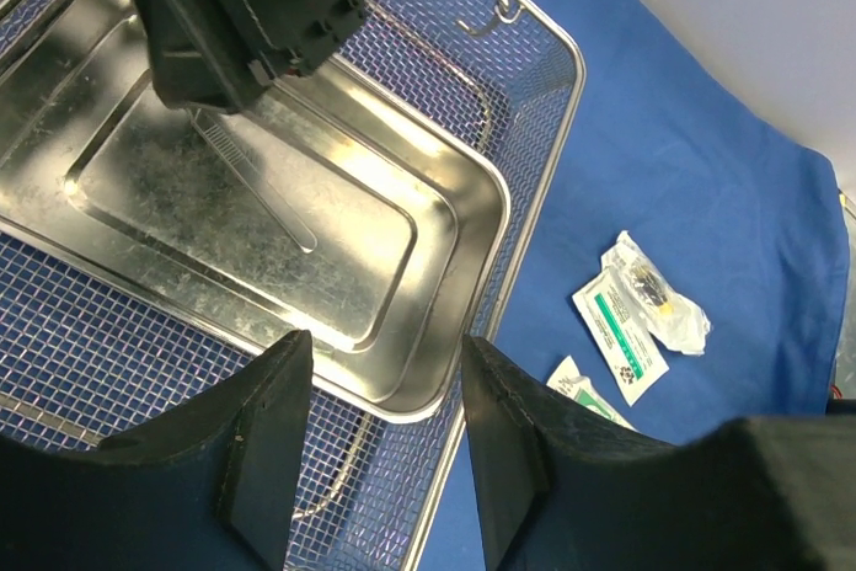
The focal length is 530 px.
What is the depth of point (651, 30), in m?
0.496
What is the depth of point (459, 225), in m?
0.340
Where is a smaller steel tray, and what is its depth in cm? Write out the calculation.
Location: (84, 167)
Endpoints: (2, 61), (477, 297)
Size in pixels = sqrt((477 - 2)**2 + (297 - 61)**2) = 530 px
Real size ~ 23.7 cm
Distance = focal length * real size / size in pixels = 530 * 23.7 / 530 = 23.7 cm
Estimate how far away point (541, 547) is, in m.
0.070
